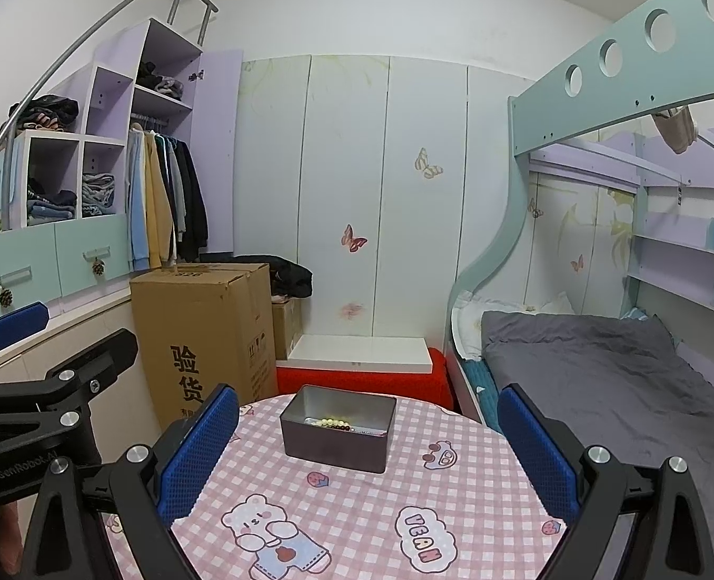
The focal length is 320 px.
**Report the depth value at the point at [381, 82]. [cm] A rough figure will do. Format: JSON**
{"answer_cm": 136}

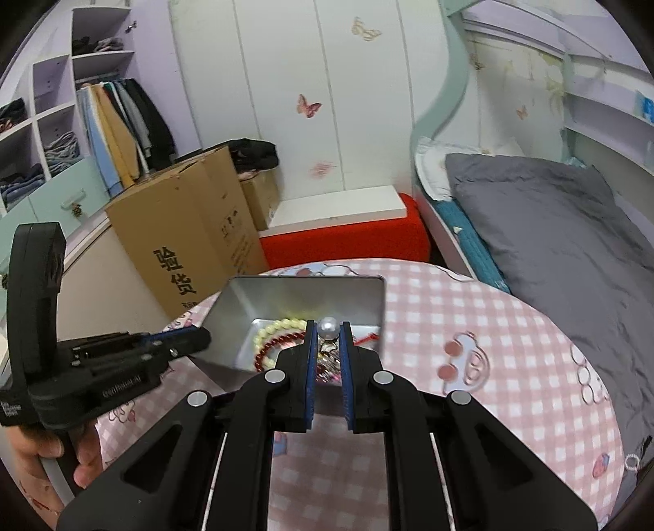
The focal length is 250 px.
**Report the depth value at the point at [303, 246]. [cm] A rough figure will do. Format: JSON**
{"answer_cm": 114}

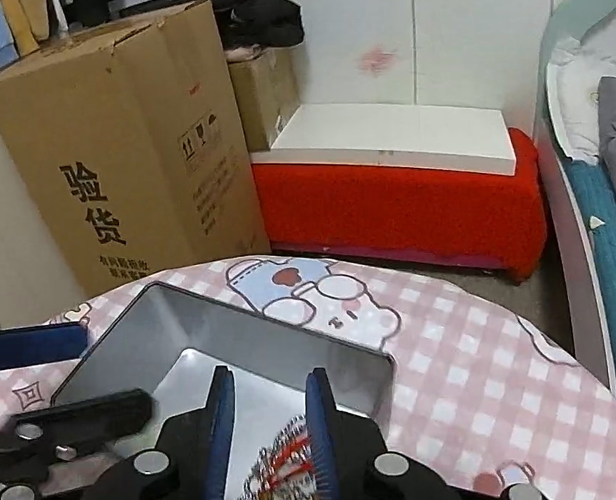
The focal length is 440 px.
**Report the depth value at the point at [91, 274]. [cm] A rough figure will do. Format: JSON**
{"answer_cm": 106}

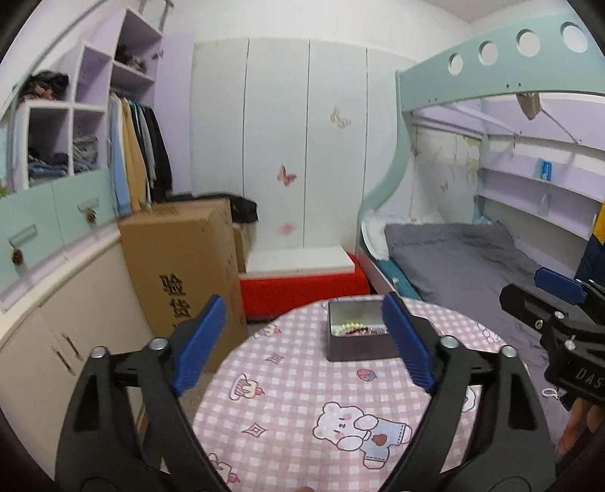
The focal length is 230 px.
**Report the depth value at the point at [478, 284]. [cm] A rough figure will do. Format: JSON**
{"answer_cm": 86}

